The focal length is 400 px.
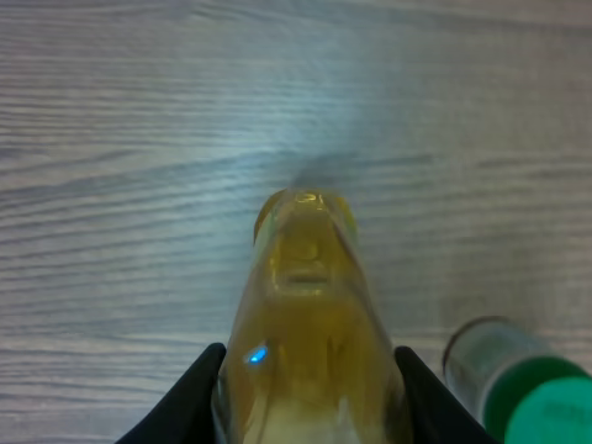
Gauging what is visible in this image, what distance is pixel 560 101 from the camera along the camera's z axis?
25.3cm

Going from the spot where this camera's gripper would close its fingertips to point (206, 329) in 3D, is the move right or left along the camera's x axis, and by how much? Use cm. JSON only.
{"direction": "left", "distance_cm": 6.5}

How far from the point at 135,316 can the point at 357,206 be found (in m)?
0.162

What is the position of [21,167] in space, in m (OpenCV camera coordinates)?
(-0.169, -0.034, 0.256)

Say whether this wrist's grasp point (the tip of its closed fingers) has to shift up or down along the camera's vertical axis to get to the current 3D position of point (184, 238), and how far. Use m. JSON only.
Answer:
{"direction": "up", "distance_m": 0.024}

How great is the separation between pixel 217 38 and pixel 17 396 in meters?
0.265

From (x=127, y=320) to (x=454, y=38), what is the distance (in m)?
0.279

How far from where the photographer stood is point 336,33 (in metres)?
0.248

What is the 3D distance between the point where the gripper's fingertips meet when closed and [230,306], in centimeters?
18.1

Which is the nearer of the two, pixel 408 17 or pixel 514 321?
pixel 408 17

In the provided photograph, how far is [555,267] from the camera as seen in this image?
0.871ft

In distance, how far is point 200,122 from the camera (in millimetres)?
254

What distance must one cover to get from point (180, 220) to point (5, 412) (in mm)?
173

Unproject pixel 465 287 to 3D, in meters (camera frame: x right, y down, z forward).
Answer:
(0.117, 0.045, 0.267)

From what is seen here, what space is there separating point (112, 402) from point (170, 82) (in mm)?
213

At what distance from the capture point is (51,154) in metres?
0.256

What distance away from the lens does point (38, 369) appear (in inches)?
10.68

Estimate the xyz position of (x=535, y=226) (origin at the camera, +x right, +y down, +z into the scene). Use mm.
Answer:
(165, 3, 262)

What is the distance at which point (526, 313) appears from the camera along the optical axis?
26.9cm

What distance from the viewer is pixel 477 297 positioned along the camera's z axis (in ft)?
0.878

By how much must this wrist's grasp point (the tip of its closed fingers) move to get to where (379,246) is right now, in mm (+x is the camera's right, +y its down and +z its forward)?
(49, -18, 169)

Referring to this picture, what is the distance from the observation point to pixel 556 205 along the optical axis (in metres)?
0.261

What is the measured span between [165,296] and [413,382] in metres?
0.222
